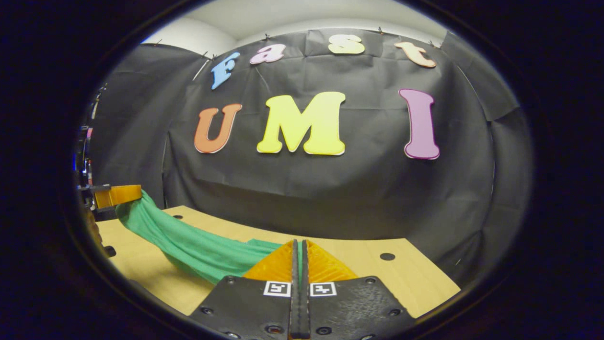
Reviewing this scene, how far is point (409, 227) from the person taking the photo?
46.3 cm

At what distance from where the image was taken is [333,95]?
0.550m

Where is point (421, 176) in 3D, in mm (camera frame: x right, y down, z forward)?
(433, 24, 431)

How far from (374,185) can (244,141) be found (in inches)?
21.96

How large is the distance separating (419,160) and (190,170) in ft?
3.460

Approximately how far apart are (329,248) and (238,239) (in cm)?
33.0

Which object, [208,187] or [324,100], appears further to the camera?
[208,187]

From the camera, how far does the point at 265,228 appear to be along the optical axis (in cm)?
59.6

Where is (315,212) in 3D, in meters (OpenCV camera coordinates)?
(0.050, 0.175, 0.541)

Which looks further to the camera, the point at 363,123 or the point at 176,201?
the point at 176,201

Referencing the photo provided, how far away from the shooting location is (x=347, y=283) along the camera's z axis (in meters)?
0.058

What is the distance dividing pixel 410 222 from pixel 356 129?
459 millimetres

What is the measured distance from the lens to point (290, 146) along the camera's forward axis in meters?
0.571

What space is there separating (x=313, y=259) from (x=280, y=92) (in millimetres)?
720

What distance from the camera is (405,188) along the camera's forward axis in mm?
452

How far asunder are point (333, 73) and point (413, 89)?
36.0cm

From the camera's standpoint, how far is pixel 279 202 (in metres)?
0.569

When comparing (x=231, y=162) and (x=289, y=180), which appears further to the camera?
(x=231, y=162)

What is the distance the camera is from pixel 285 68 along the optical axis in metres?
0.619

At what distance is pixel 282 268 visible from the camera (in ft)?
0.275

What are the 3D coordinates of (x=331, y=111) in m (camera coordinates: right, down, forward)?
(0.113, -0.258, 0.544)
